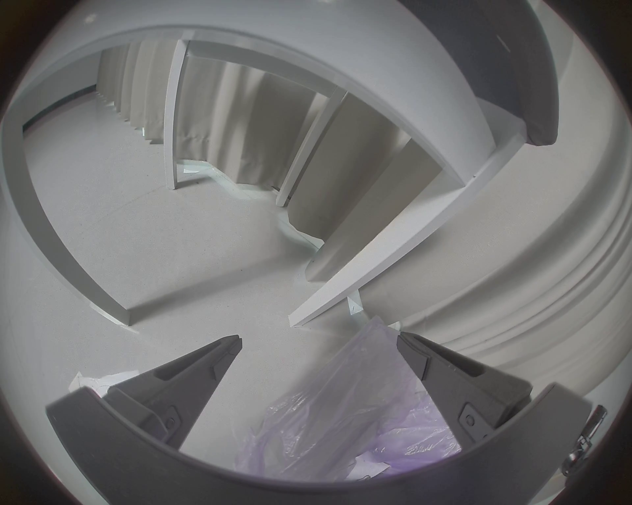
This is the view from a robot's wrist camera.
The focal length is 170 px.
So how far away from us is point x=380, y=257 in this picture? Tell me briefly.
Looking through the camera, point x=380, y=257 is about 15.9 cm away.

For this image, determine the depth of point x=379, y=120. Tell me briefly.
The estimated depth of point x=379, y=120 from the camera is 24.8 cm.

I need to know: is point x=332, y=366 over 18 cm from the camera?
yes

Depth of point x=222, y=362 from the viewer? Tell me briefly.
The camera is separated from point x=222, y=362 by 7.1 cm.

